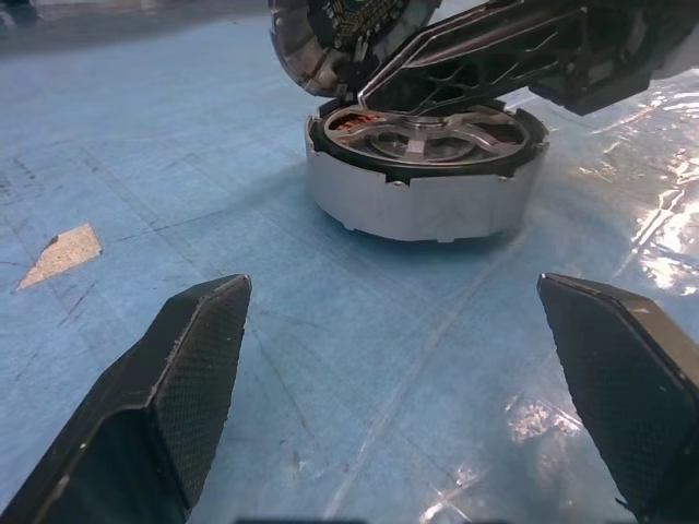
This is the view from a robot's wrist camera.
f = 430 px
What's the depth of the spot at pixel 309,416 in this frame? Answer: approximately 10.7 cm
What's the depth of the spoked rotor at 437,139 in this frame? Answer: approximately 15.0 cm
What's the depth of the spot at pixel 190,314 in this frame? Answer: approximately 7.5 cm
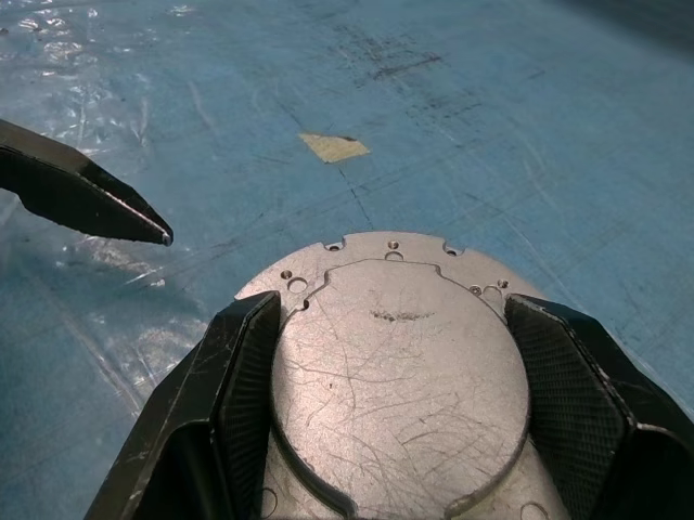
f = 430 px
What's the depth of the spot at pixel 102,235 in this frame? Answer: approximately 13.8 cm
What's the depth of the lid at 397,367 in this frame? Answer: approximately 8.7 cm
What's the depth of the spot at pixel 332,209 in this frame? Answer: approximately 18.3 cm
